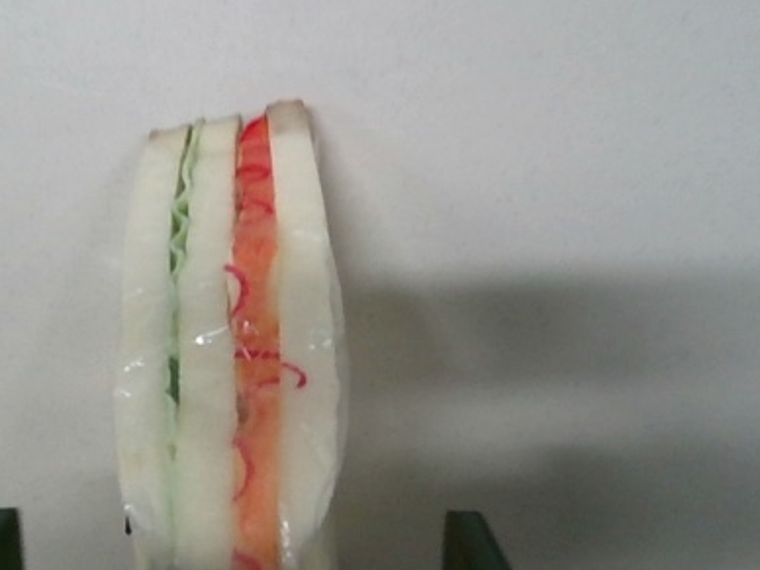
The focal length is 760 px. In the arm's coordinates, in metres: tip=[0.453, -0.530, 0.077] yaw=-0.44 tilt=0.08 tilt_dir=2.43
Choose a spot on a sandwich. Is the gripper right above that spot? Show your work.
Sandwich: pixel (234, 429)
Spot straight below the gripper: (238, 525)
Offset right in the picture ~ 0.000 m
Offset up in the picture ~ 0.023 m
Picture right, in the arm's axes = (cos(yaw), sin(yaw)) = (cos(-0.44), sin(-0.44)) = (0.905, -0.426)
Picture up, in the arm's axes = (-sin(yaw), cos(yaw)) = (0.426, 0.905)
Move = offset right * picture right + offset up * picture up = 0.000 * (0.905, -0.426) + 0.023 * (0.426, 0.905) = (0.010, 0.021) m
New position = tip + move = (0.453, -0.530) + (0.010, 0.021) = (0.463, -0.509) m
Length of the move = sqrt(0.010**2 + 0.021**2) = 0.023 m
Lined up (within 0.02 m)? 0.023 >= 0.02, so no
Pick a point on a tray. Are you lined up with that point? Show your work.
Tray: pixel (645, 98)
Spot straight below the gripper: (238, 525)
Offset right in the picture ~ 0.107 m
Offset up in the picture ~ 0.094 m
Picture right, in the arm's axes = (cos(yaw), sin(yaw)) = (cos(-0.44), sin(-0.44)) = (0.905, -0.426)
Picture up, in the arm's axes = (-sin(yaw), cos(yaw)) = (0.426, 0.905)
Move = offset right * picture right + offset up * picture up = 0.107 * (0.905, -0.426) + 0.094 * (0.426, 0.905) = (0.137, 0.039) m
New position = tip + move = (0.453, -0.530) + (0.137, 0.039) = (0.590, -0.491) m
Length of the move = sqrt(0.137**2 + 0.039**2) = 0.142 m
Lined up (within 0.02 m)? 0.142 >= 0.02, so no
